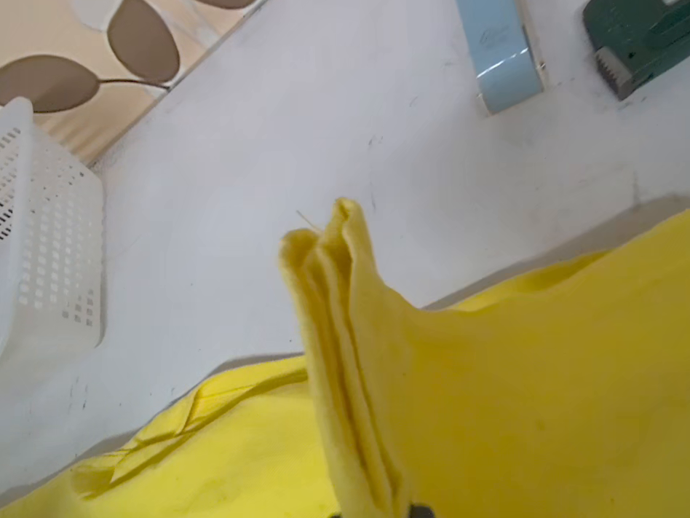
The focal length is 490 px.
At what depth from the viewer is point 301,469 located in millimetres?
322

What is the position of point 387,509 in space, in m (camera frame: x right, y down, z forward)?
(0.007, 0.039, 0.080)

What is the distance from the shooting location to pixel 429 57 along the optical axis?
36.9 centimetres

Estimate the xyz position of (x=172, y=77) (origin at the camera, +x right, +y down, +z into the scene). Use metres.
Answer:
(-0.199, -0.200, 0.591)

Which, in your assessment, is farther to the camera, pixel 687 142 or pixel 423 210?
pixel 423 210

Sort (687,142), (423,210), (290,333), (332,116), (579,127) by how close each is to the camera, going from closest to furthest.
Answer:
(687,142), (579,127), (423,210), (290,333), (332,116)

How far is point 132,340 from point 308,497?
10.03 inches

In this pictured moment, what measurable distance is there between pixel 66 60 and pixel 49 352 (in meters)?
0.291

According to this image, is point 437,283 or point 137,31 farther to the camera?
point 137,31

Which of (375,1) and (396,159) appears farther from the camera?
(375,1)

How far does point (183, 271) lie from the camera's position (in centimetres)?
46.7

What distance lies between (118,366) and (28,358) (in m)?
0.072

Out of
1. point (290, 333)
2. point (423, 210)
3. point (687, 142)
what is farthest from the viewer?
point (290, 333)

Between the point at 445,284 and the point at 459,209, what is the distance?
4.8 centimetres

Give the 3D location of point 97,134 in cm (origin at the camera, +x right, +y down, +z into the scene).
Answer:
(-30.2, -14.4, 62.6)

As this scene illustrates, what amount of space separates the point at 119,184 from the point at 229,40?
19.6cm

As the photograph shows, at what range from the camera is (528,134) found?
307 mm

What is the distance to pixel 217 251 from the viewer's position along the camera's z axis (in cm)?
44.6

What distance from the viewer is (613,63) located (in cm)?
26.8

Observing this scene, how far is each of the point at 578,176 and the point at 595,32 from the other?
7.9cm

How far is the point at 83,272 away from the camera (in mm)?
504

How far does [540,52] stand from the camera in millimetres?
316

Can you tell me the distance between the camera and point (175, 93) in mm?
558
